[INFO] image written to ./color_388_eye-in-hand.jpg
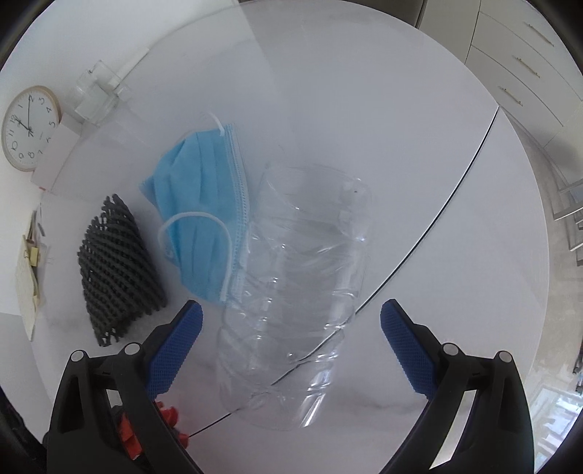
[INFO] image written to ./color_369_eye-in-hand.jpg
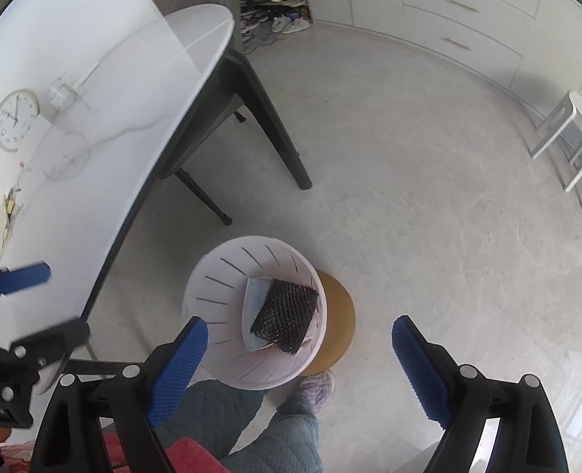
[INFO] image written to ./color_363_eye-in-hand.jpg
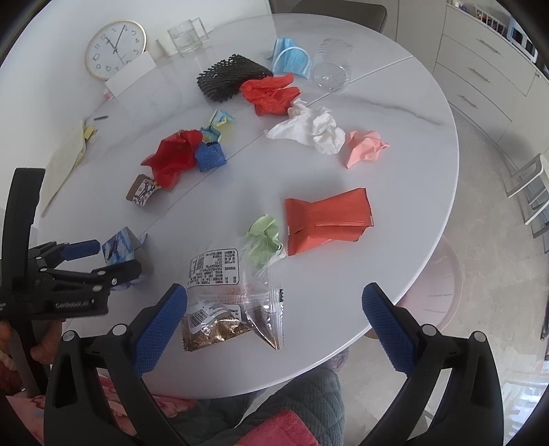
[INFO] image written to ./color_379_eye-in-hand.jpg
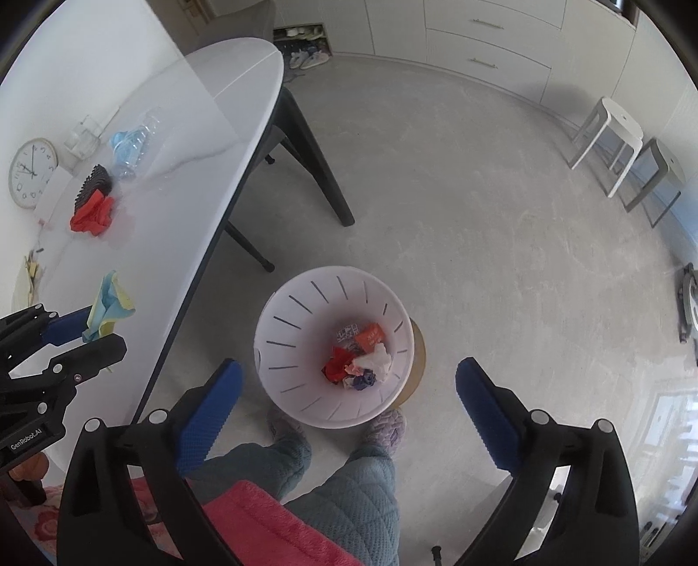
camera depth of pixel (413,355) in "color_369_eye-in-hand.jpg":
83 mm.
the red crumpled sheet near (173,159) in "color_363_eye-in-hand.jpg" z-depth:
243 mm.
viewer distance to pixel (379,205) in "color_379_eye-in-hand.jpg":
1052 mm.
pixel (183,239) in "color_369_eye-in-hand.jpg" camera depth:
1080 mm.
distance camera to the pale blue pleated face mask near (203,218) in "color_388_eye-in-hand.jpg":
124 mm.
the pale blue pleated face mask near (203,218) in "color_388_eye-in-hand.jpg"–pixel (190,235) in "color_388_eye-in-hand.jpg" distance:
14 mm.
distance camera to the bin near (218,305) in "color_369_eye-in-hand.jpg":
466 mm.
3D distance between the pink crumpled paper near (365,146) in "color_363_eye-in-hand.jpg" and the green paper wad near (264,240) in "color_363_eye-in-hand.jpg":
147 mm.
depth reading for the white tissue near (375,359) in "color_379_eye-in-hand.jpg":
551 mm.
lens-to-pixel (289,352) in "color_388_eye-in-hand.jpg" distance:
134 mm.
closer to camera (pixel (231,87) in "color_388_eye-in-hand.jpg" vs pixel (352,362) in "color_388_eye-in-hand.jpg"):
Pixel (352,362) in "color_388_eye-in-hand.jpg".
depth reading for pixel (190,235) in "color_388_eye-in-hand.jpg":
127 mm.
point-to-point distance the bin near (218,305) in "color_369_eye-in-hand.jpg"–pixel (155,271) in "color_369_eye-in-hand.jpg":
779 mm.
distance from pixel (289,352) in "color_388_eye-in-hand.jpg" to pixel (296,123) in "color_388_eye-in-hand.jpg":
175 mm.
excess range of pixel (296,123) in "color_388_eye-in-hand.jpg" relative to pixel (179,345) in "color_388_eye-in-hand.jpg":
92 mm.
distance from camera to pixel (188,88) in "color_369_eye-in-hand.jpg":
247 mm.
